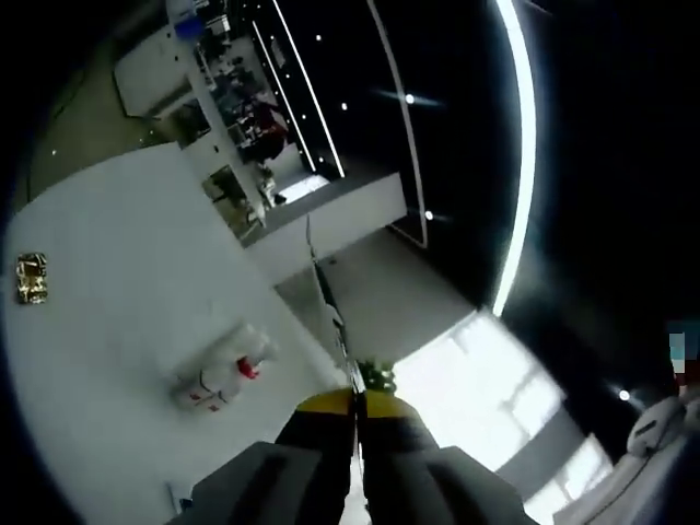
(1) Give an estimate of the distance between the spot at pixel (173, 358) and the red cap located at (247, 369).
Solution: 14.8 centimeters
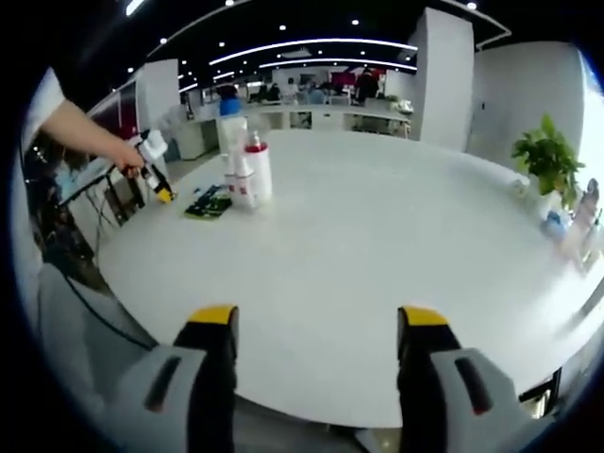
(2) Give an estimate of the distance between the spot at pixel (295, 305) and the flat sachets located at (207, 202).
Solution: 33.7 centimeters
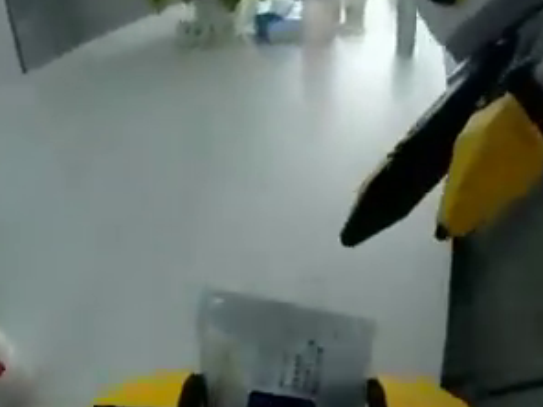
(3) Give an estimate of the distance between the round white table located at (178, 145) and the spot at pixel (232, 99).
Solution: 15.6 centimeters
